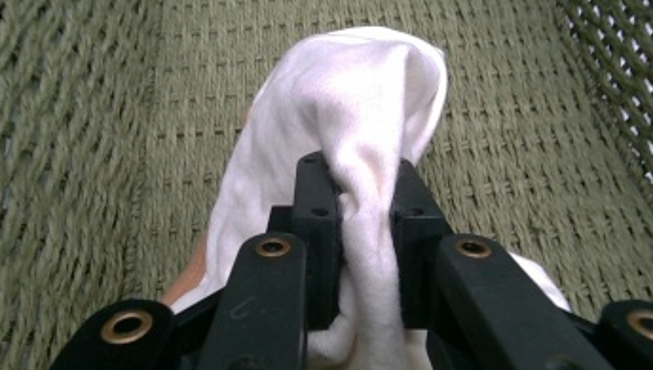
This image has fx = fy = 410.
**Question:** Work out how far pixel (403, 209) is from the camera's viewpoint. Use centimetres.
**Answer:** Somewhere near 8.7 centimetres.

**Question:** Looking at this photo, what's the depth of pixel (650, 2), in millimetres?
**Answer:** That's 189 millimetres.

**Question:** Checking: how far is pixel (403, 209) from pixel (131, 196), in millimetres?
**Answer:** About 157 millimetres.

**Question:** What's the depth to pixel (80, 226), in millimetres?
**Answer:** 154 millimetres from the camera.

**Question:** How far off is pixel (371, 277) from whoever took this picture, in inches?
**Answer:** Pixel (371, 277) sits about 3.3 inches away.

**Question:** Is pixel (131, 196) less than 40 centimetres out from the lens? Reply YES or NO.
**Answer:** YES

